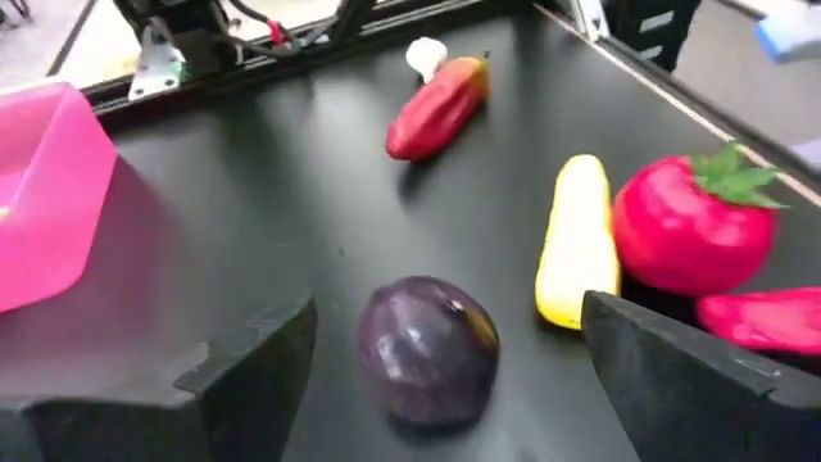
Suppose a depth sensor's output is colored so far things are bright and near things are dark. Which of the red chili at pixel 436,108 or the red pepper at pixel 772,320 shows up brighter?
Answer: the red chili
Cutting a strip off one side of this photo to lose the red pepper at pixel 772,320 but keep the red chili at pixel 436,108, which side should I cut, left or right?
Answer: right
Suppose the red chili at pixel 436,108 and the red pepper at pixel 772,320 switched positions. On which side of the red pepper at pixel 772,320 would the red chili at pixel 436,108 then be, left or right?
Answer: right
